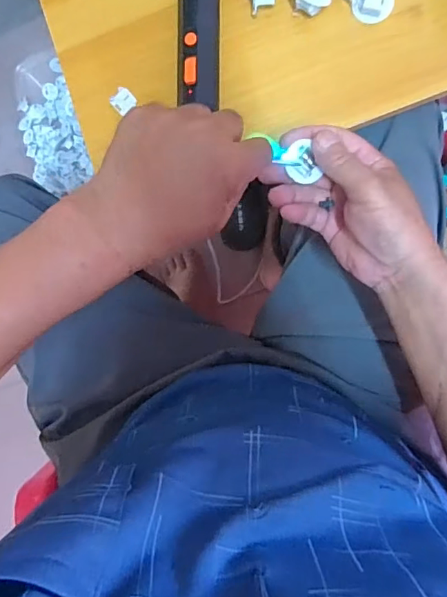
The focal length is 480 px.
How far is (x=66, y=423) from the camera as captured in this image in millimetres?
493

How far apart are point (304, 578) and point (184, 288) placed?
0.666 metres

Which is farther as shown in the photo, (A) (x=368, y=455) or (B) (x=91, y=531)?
(A) (x=368, y=455)

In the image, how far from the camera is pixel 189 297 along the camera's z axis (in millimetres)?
871

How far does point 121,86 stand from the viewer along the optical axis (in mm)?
427

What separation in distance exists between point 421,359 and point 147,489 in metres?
0.213

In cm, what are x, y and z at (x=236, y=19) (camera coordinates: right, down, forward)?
(1.1, -24.4, 40.7)

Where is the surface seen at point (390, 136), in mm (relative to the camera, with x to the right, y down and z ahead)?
(148, -146, 429)

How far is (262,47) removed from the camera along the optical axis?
16.06 inches

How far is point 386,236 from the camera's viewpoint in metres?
0.337

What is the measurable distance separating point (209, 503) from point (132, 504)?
4.7 centimetres

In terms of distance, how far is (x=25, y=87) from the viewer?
3.103 feet

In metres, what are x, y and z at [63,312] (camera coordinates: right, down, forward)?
(-0.095, 0.008, 0.282)

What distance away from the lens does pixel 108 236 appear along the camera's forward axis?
27.3cm

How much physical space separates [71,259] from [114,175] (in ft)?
0.179

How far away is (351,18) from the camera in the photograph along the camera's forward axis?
40.1 cm

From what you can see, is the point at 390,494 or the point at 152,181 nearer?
the point at 152,181

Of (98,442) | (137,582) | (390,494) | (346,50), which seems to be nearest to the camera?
(137,582)

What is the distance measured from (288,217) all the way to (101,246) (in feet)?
0.531

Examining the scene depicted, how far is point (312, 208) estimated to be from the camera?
0.380 m

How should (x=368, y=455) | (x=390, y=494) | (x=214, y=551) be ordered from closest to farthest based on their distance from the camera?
(x=214, y=551) → (x=390, y=494) → (x=368, y=455)

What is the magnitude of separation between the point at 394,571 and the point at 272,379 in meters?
0.209

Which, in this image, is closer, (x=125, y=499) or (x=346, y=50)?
(x=125, y=499)
